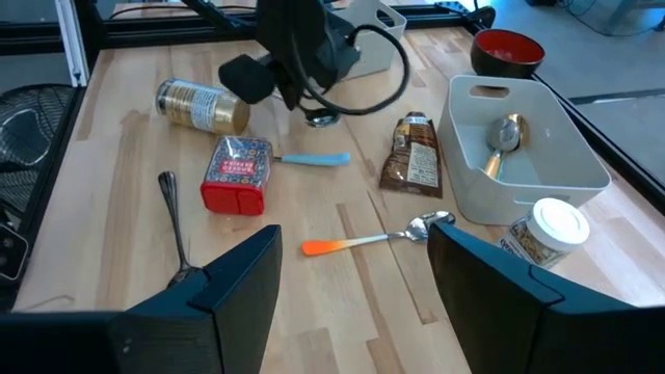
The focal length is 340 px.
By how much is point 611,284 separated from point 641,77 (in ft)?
9.276

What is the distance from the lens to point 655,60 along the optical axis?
8.079 feet

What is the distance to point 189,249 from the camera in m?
0.352

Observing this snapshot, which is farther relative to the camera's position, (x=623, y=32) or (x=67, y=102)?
(x=623, y=32)

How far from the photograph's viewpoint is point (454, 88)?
46.0 centimetres

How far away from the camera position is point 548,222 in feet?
0.887

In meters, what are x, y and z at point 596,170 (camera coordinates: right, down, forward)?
(0.285, -0.014, 0.357)

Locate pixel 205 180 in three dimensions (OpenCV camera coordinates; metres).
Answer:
(-0.132, -0.004, 0.354)

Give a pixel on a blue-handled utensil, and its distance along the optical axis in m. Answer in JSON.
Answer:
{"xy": [311, 159], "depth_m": 0.435}

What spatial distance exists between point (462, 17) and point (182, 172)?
2.139 ft

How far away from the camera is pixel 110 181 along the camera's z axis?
1.322 feet

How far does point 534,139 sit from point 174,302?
51.8cm

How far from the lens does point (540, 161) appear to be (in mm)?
448

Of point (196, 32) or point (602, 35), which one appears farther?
point (602, 35)

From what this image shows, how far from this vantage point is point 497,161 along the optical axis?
1.413 feet

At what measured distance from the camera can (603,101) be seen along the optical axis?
6.964 ft

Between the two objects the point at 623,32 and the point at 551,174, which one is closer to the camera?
the point at 551,174

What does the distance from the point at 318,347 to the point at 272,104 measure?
1.162ft
